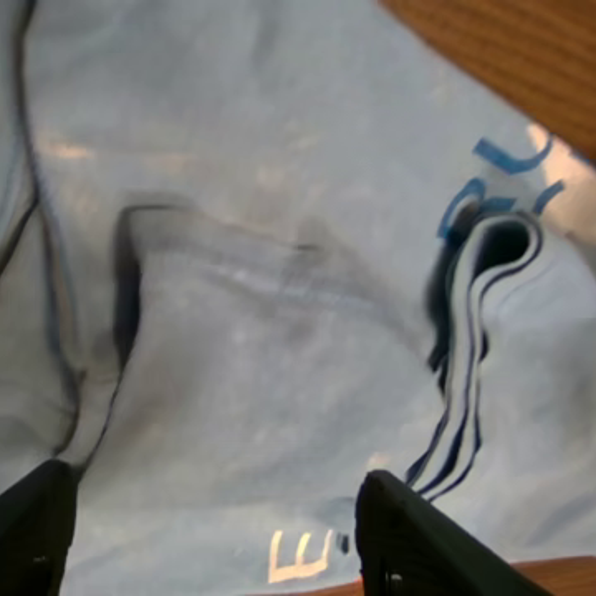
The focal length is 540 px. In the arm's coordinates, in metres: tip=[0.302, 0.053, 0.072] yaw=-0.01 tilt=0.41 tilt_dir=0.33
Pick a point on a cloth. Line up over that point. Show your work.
Cloth: at (216, 315)
Going straight down, the gripper lands at: (135, 359)
Offset right in the picture ≈ 0.023 m
Offset up in the picture ≈ 0.009 m
Picture right, in the arm's axes = (cos(yaw), sin(yaw)) = (cos(-0.01), sin(-0.01)) = (1.000, -0.010)
Picture up, in the arm's axes = (-sin(yaw), cos(yaw)) = (0.010, 1.000)
Move = offset right × picture right + offset up × picture up = 0.023 × (1.000, -0.010) + 0.009 × (0.010, 1.000) = (0.023, 0.009) m
Goal = tip + move = (0.302, 0.053) + (0.023, 0.009) = (0.325, 0.062) m
Distance to move = √(0.023² + 0.009²) = 0.025 m
Lined up to begin with (within 0.02 m)? 0.025 ≥ 0.02, so no
